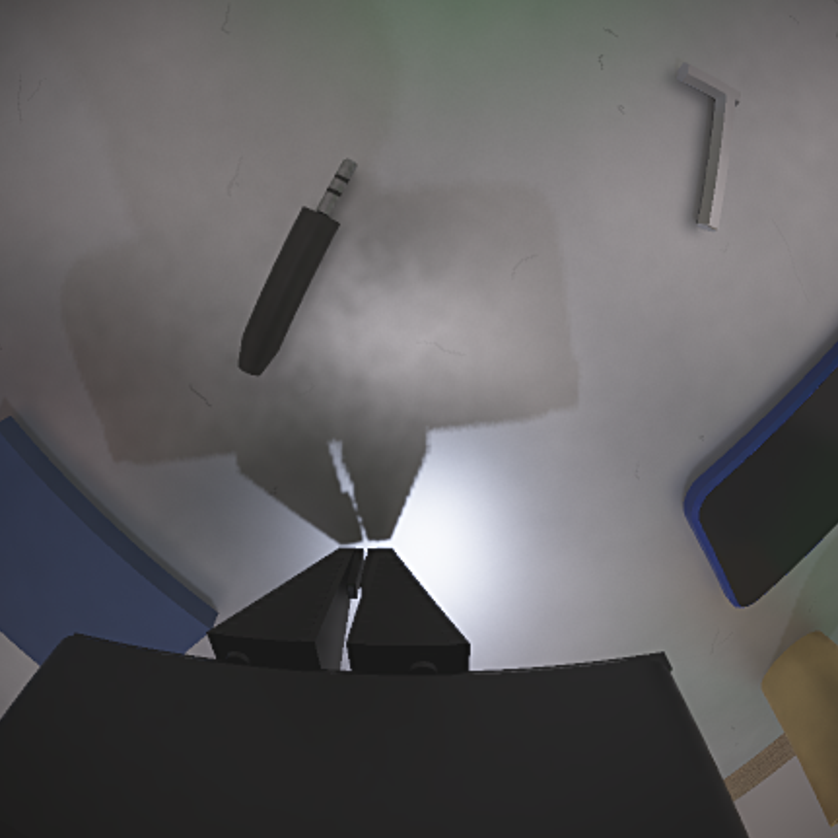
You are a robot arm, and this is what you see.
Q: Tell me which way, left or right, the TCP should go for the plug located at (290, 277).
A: left
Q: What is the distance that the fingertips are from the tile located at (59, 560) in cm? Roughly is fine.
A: 10 cm
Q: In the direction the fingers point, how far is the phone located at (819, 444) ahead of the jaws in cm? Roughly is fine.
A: 1 cm
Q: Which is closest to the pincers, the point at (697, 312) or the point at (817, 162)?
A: the point at (697, 312)
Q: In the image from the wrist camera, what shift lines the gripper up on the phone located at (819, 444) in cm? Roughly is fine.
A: 15 cm right and 3 cm up
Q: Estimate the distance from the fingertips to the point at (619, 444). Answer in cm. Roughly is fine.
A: 8 cm
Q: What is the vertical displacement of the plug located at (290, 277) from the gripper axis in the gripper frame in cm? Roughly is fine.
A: 7 cm up
